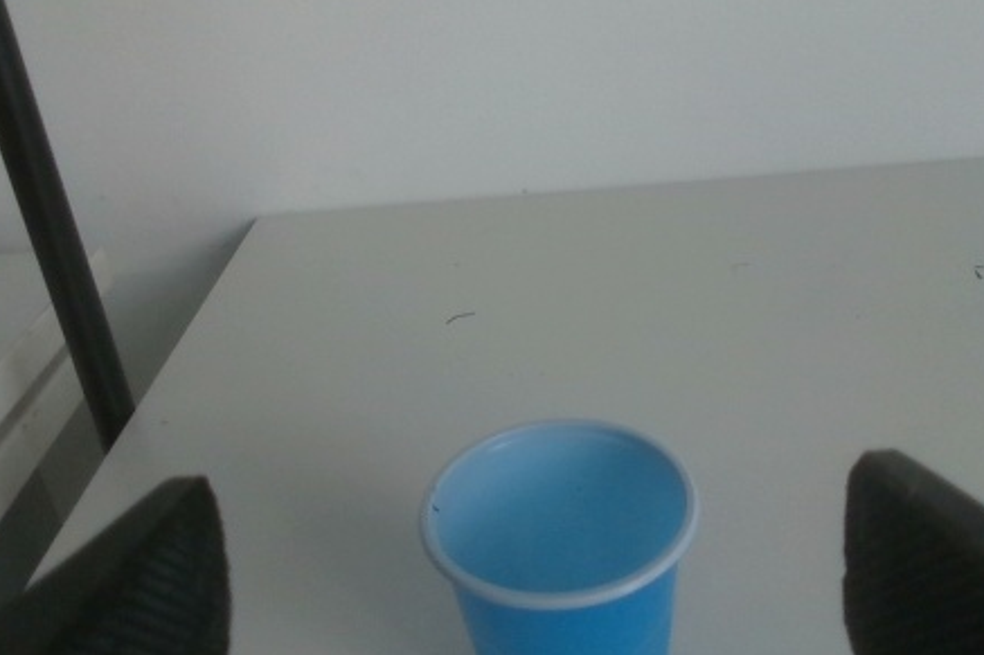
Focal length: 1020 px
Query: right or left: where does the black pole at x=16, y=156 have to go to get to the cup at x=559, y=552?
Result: Right.
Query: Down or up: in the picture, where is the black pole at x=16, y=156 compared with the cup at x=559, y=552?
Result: Up.
